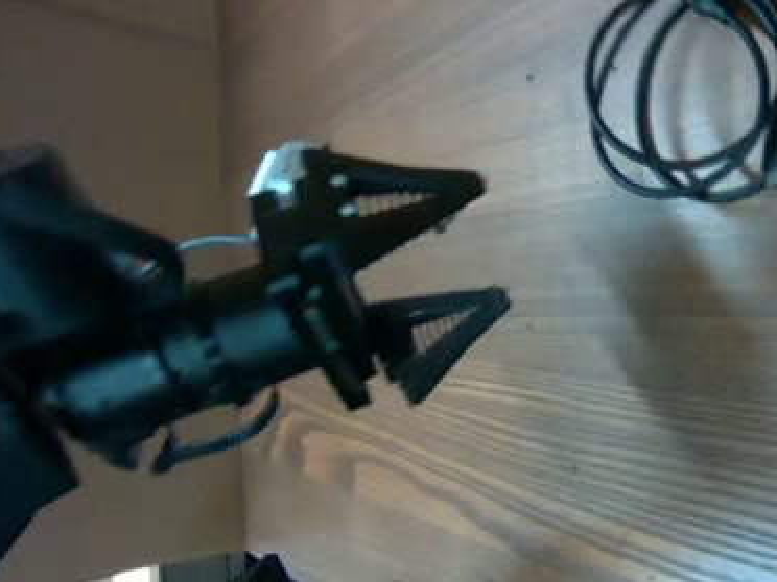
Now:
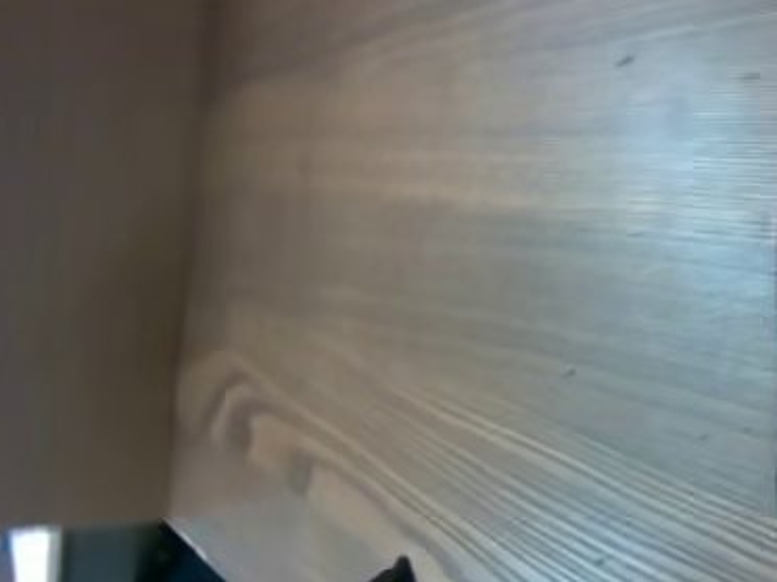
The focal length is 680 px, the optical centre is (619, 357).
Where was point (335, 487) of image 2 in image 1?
[373, 473]
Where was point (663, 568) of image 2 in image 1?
[617, 458]
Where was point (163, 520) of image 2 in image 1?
[244, 550]
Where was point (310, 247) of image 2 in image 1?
hidden
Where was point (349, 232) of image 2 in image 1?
hidden
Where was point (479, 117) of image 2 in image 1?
[435, 146]
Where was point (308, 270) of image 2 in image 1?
hidden
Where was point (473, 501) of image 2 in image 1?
[477, 451]
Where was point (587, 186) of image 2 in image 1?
[518, 179]
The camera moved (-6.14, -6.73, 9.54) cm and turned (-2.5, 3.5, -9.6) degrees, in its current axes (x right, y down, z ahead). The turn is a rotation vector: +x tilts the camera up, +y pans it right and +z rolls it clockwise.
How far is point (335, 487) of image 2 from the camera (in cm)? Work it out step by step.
Same point in image 1: (373, 473)
Lens distortion: small
With the camera's turn undone = (373, 473) rotated by (2.5, -3.5, 9.6) degrees = (313, 398)
Shift in y = 398 − 487 = -89 px
Pixels from centre = 398 − 357 = 41 px
Depth = (focal length × move down − pixels from centre × move ahead) / shift = (680 × (-6.73) − 41 × 9.54) / (-89) = (-4576.4 − 391.14) / (-89) = -4967.54 / (-89) = 55.8 cm
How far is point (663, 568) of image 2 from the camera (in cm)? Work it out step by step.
Same point in image 1: (617, 458)
Lens distortion: small
With the camera's turn undone = (617, 458) rotated by (2.5, -3.5, 9.6) degrees = (561, 423)
Shift in y = 423 − 568 = -145 px
Pixels from centre = 423 − 357 = 66 px
Depth = (focal length × move down − pixels from centre × move ahead) / shift = (680 × (-6.73) − 66 × 9.54) / (-145) = (-4576.4 − 629.64) / (-145) = -5206.04 / (-145) = 35.9 cm
